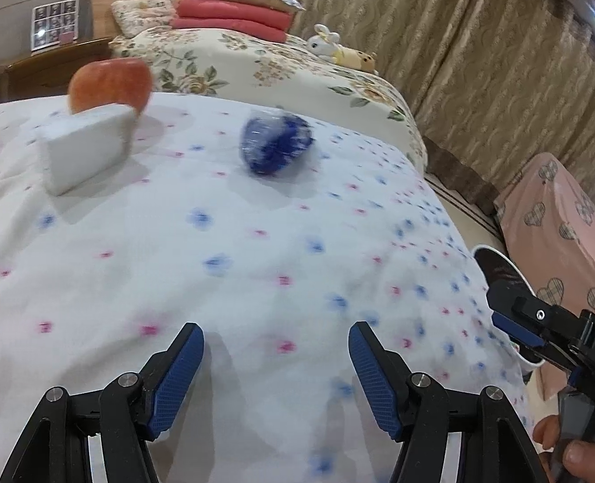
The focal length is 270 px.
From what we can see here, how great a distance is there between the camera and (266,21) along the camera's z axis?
3.218 ft

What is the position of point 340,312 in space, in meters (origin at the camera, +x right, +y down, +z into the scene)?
(0.026, 0.042, 0.157)

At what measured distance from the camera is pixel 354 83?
847 mm

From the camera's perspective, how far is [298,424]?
10.4 cm

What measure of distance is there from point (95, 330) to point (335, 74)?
1.029 meters

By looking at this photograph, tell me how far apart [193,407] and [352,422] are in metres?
0.076

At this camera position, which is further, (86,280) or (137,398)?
(86,280)

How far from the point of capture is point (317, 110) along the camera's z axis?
83.7cm

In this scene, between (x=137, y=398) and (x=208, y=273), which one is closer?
(x=137, y=398)

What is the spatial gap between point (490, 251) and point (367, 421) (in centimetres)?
36.1

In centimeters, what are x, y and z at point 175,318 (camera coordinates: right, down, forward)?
(-5.9, 3.7, 12.0)

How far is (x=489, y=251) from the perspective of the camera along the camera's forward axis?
1.145ft

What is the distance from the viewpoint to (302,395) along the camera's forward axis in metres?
0.115

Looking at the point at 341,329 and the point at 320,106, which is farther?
the point at 320,106

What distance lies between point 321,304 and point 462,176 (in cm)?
218.8

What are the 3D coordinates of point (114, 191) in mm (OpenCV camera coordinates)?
(-130, -38, 163)

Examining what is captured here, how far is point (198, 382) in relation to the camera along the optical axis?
0.339 feet

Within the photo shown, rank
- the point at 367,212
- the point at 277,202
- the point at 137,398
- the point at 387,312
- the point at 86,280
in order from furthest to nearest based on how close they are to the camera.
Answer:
the point at 367,212
the point at 277,202
the point at 387,312
the point at 86,280
the point at 137,398

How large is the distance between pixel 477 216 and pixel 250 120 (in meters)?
2.125

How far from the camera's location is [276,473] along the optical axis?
8.4 centimetres

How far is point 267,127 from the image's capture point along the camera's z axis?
0.210m

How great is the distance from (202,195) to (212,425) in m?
0.152

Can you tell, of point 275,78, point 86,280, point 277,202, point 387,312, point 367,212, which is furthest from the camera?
point 275,78
